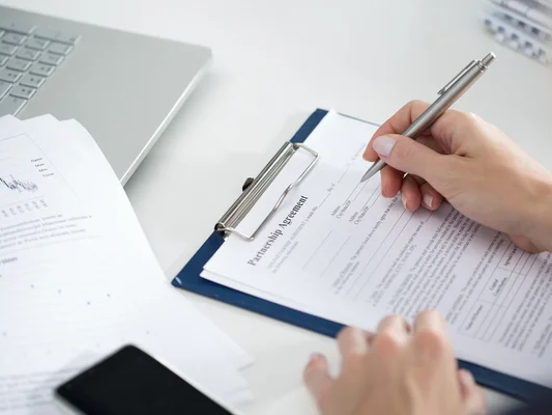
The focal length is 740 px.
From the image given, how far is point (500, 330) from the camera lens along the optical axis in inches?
26.1

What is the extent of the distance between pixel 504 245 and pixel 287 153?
0.27 metres

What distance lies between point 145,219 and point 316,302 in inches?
9.2

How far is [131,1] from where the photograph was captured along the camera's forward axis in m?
1.17

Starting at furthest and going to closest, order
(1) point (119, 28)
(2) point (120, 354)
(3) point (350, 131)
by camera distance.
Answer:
1. (1) point (119, 28)
2. (3) point (350, 131)
3. (2) point (120, 354)

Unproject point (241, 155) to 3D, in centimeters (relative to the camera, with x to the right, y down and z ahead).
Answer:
(-4, -6, 90)

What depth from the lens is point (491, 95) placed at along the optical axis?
97 centimetres

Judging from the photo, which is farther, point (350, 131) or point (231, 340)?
point (350, 131)

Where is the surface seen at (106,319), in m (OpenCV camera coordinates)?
(-0.16, 0.10, 0.68)

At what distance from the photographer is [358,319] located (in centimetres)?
68

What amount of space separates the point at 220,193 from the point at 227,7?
0.42m

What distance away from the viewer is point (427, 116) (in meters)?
0.81

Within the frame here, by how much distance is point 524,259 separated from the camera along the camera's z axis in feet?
2.42

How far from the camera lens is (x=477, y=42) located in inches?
41.6

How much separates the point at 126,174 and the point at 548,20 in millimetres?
579

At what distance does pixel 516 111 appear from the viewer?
0.95 meters

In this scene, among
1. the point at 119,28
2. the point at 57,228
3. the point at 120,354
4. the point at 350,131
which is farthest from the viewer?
the point at 119,28

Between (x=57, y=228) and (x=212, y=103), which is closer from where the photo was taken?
(x=57, y=228)

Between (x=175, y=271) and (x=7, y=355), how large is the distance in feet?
0.60

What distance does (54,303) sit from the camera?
69 cm

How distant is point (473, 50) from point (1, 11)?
673 mm

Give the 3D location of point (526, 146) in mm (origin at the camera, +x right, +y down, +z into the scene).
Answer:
(301, -73, 898)

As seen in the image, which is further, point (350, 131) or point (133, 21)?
point (133, 21)
